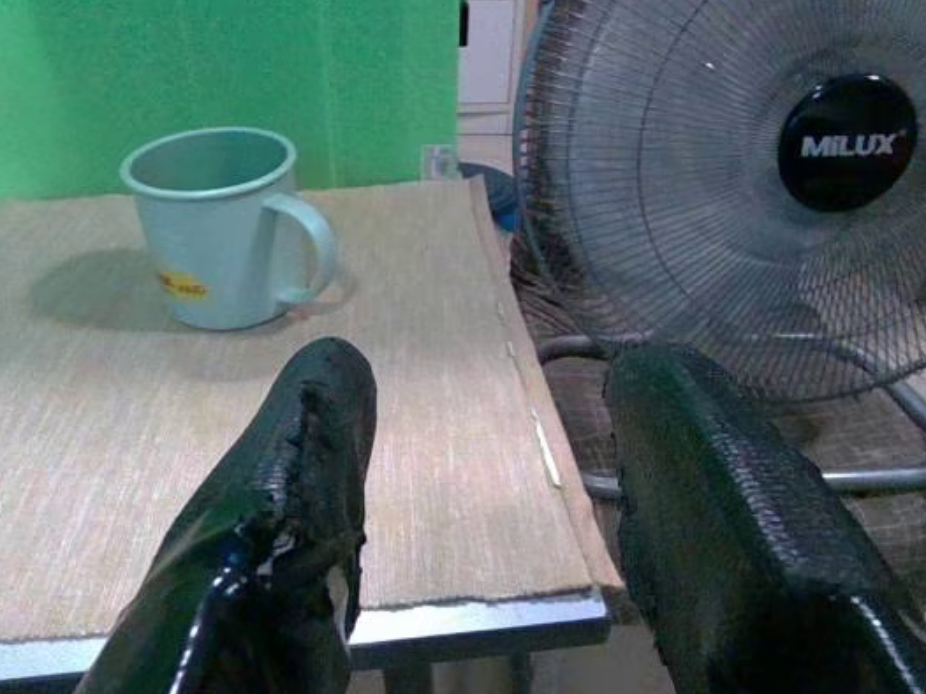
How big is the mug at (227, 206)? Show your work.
Actual size: about 10.7 cm
Endpoints: (200, 131), (269, 318)
Size in the image = sqrt((269 - 200)^2 + (318 - 131)^2) = 199 px
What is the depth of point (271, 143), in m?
0.36
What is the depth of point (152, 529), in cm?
25.4
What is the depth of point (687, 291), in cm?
54.5
